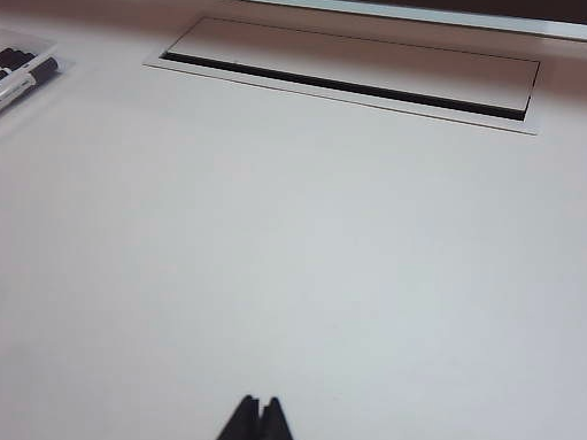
Measured from the camera, pixel (15, 160) is 477mm away.
The distance from pixel (440, 36) to pixel (329, 130) is 186mm.
Between pixel (543, 414) and pixel (77, 277), the greater distance from the camera belongs to pixel (77, 277).
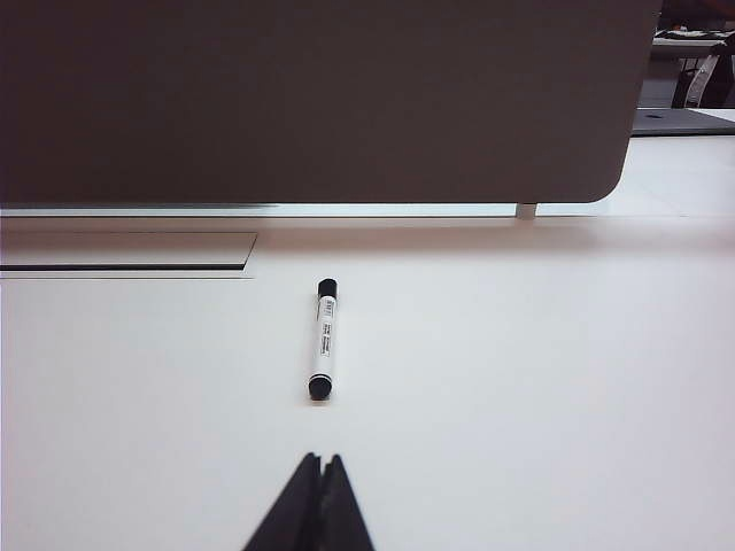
Measured from the camera, pixel (380, 484) is 288mm away.
The distance from pixel (293, 336) to pixel (30, 456) is 183mm.
Between pixel (293, 336) and pixel (619, 264), the greater distance from the camera belongs to pixel (619, 264).
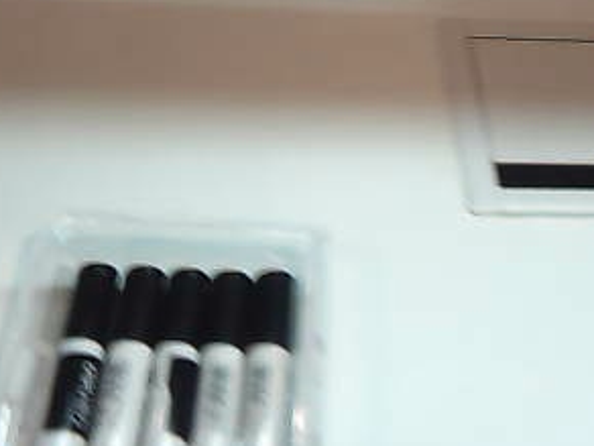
Measured from the camera, pixel (68, 117) is 398mm away.
The distance from pixel (472, 143) to pixel (68, 117) is 176mm.
Between pixel (265, 127) and pixel (566, 359), the greater distance from the camera belongs to pixel (265, 127).
